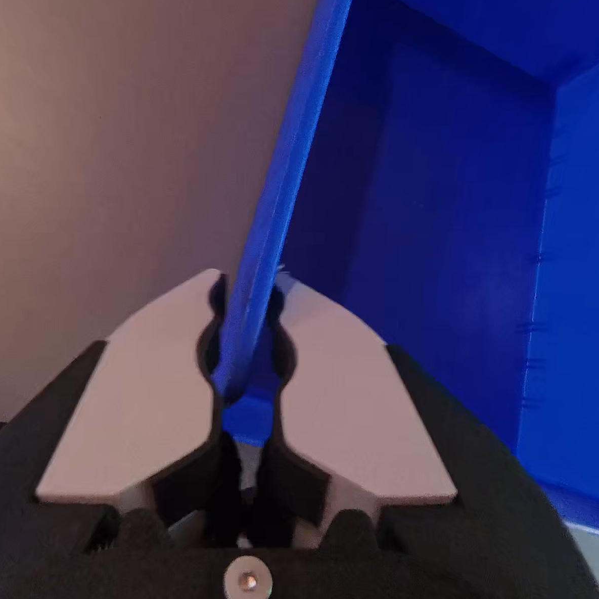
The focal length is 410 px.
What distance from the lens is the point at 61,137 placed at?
177 mm

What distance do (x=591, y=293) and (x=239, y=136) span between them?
8.33 inches

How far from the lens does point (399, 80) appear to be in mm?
261

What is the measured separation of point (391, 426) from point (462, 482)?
0.55 inches

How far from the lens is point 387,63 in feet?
0.849

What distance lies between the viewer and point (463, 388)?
246 mm

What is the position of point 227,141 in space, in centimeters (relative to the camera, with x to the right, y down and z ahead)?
(-4.0, -8.3, 21.1)

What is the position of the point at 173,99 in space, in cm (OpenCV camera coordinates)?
(-6.6, -10.2, 20.2)

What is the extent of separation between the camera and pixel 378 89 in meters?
0.253

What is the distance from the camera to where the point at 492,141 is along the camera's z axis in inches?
11.17

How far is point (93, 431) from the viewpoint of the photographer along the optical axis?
69 mm

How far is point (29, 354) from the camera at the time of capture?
15.8cm

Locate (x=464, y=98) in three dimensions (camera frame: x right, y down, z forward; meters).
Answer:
(0.103, -0.130, 0.280)

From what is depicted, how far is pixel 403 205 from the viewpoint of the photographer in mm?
248
